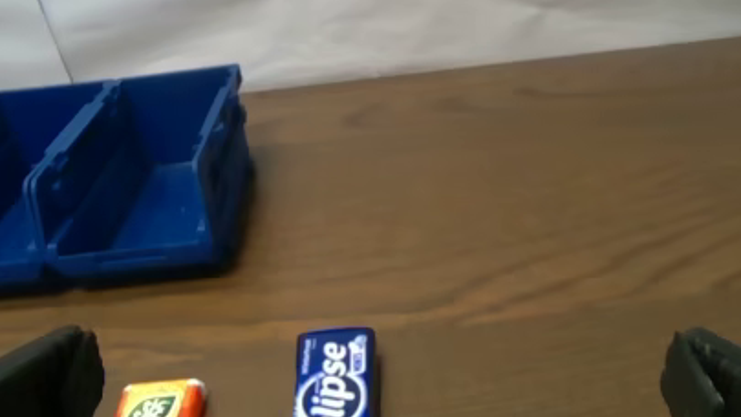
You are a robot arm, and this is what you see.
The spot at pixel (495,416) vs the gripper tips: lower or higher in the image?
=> Lower
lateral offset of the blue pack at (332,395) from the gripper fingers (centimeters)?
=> Left: 2.9 centimeters
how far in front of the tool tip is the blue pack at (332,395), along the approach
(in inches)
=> 4.2 inches
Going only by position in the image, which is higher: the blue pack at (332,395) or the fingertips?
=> The fingertips
